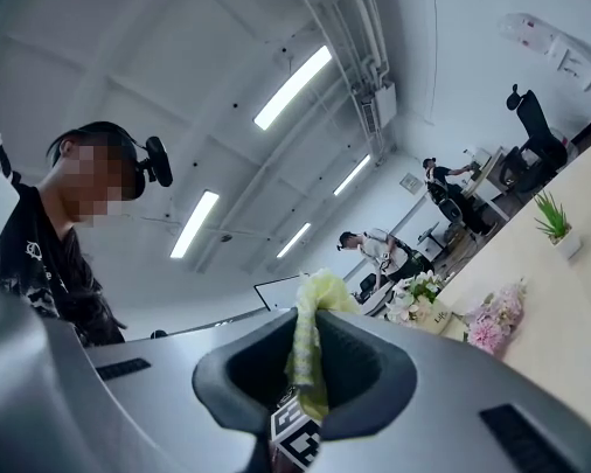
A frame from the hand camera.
deeper object, the surface at (206,148) vs the surface at (400,197)	The surface at (400,197)
measured depth of the surface at (179,278)	365 centimeters
est. distance the surface at (169,317) to the surface at (179,278)	96 centimeters
distance from the surface at (334,214) to the surface at (400,197)	199 centimeters
farther one between the surface at (300,174) and the surface at (334,214)	The surface at (334,214)
